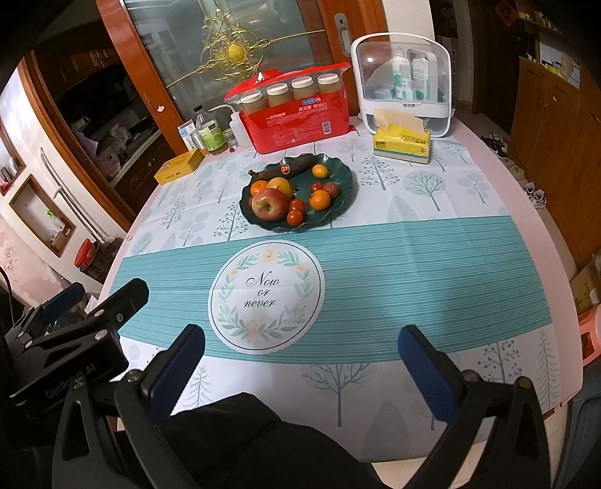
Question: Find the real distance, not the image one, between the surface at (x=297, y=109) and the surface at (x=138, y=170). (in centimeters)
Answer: 144.0

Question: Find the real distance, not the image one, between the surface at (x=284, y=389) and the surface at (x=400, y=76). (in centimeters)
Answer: 74.0

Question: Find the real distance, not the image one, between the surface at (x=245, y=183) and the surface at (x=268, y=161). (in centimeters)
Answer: 10.2

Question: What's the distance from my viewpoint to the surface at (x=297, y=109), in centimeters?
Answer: 49.8

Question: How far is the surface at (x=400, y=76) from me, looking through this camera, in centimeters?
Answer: 42.7

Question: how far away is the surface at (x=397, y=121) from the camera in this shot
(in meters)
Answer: 0.435

